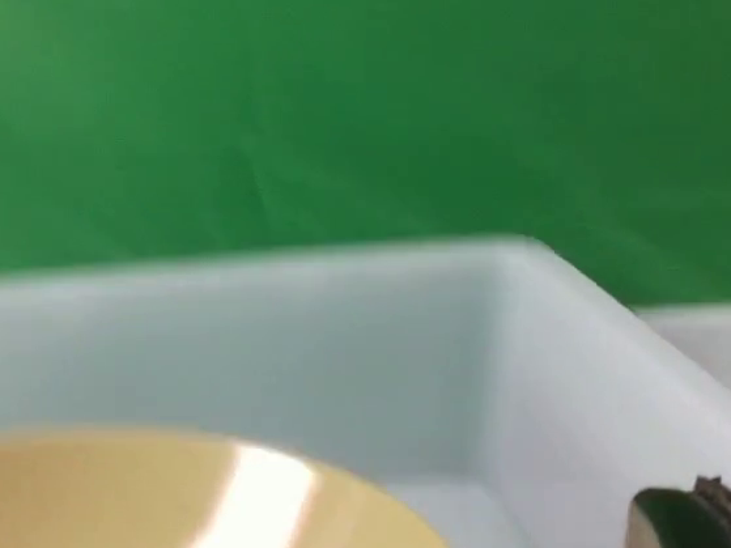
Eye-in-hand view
which farther pixel (459, 190) vs pixel (543, 542) ... pixel (459, 190)
3D distance between pixel (43, 194) and pixel (459, 190) ... 10 inches
pixel (381, 147) depth value ... 28 inches
pixel (52, 228) distance to camera ... 28 inches
